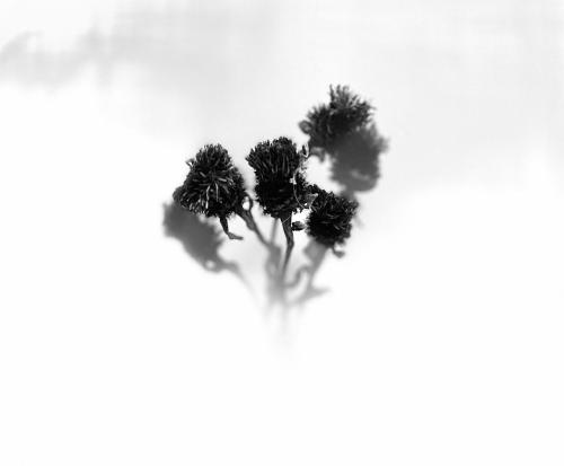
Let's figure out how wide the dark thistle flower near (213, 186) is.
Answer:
15 mm
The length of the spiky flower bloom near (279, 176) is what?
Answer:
15 mm
